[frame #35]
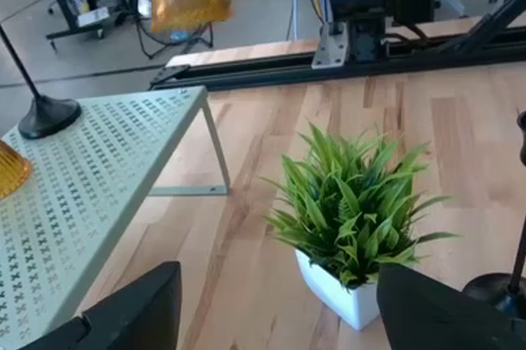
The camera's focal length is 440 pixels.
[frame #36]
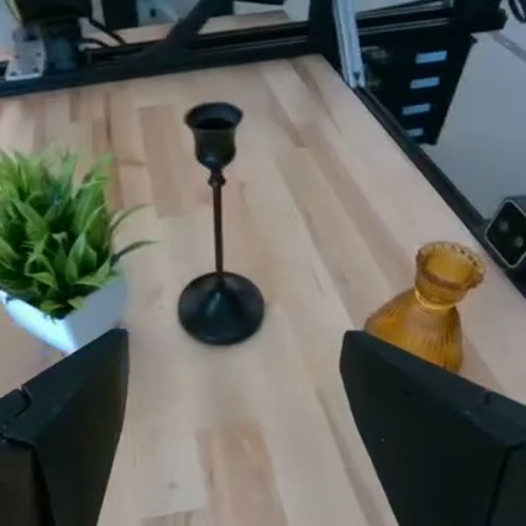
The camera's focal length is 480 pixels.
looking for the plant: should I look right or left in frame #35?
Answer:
Right
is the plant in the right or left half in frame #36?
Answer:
Left
